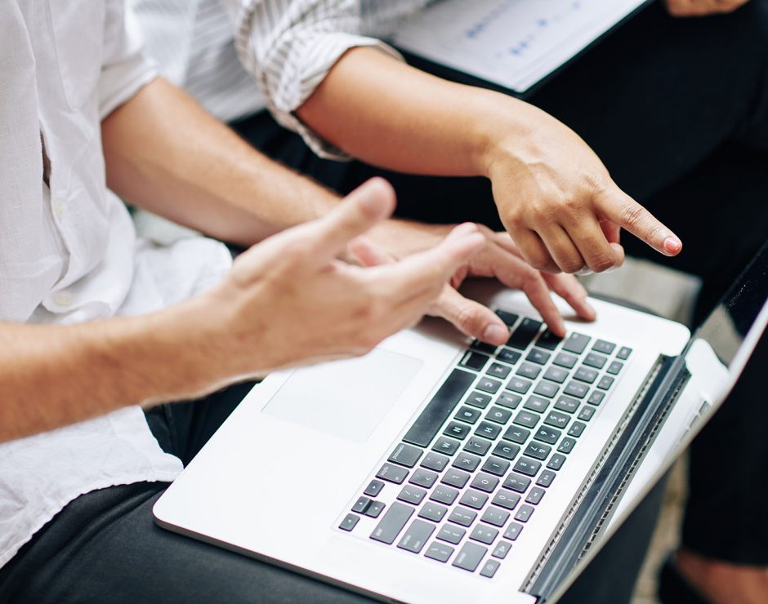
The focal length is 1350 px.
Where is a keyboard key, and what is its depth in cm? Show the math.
Pixel: (439, 408)
Endpoints: (412, 444), (466, 371)
Apparent size = sqrt((466 - 412)^2 + (444 - 371)^2) = 91 px
Actual size ≈ 7.4 cm
Depth = focal length * actual size / apparent size = 1350 * 7.4 / 91 = 109.8 cm
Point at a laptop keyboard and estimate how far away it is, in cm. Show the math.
Pixel: (488, 445)
Endpoints: (398, 548), (587, 337)
Apparent size = sqrt((587 - 398)^2 + (548 - 337)^2) = 283 px
Actual size ≈ 22.3 cm
Depth = focal length * actual size / apparent size = 1350 * 22.3 / 283 = 106.4 cm
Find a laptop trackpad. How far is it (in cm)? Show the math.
Pixel: (346, 394)
Endpoints: (265, 412), (421, 366)
Apparent size = sqrt((421 - 265)^2 + (412 - 366)^2) = 163 px
Actual size ≈ 13.4 cm
Depth = focal length * actual size / apparent size = 1350 * 13.4 / 163 = 111.0 cm
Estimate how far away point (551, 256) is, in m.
1.140
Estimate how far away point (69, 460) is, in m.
1.058
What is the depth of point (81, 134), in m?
1.192
